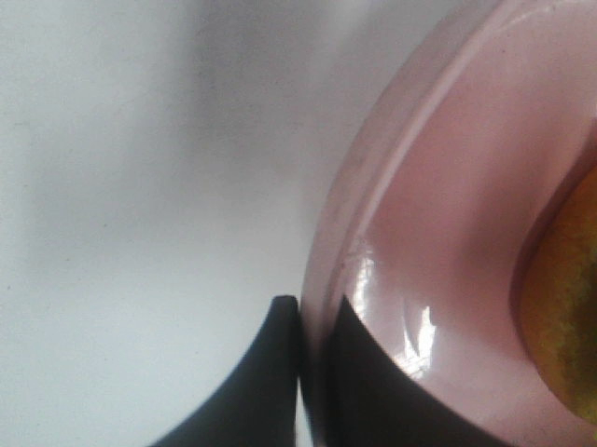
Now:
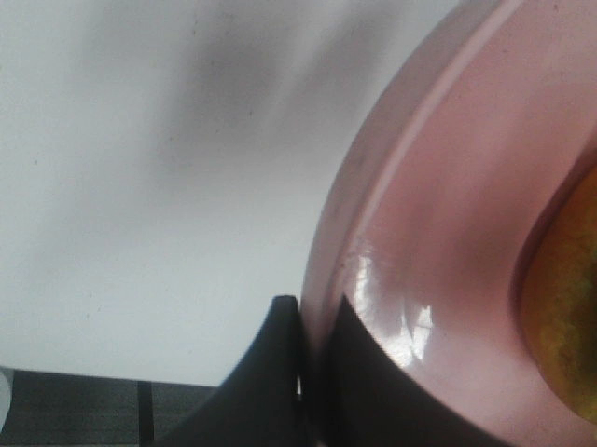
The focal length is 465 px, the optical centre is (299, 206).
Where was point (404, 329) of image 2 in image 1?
moved
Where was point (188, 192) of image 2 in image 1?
[35, 337]
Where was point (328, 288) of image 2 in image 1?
moved
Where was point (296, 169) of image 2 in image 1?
[177, 268]
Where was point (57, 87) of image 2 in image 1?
out of view
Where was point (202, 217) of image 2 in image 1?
[68, 357]
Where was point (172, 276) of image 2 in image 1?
[56, 426]
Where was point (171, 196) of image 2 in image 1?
[14, 349]
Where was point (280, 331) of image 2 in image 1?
on the gripper
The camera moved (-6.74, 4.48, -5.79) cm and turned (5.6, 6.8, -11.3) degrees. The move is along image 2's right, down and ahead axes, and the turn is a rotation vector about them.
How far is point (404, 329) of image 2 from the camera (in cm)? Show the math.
Match in image 1: it moved, so can't triangulate
Depth ≈ 14.4 cm
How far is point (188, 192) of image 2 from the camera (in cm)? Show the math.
Match in image 1: (35, 337)
Lens distortion: small
Corrected for the turn = (35, 337) rotated by (-5.6, -6.8, 11.3) degrees = (-81, 334)
Disparity in x = -81 - 188 = -269 px
Pixels from centre = -81 - 299 = -380 px
Depth = (focal length × move right - pixels from centre × move ahead) / disparity = (465 × (-6.74) - (-380) × (-5.79)) / (-269) = (-3134.1 - 2200.2) / (-269) = -5334.3 / (-269) = 19.8 cm
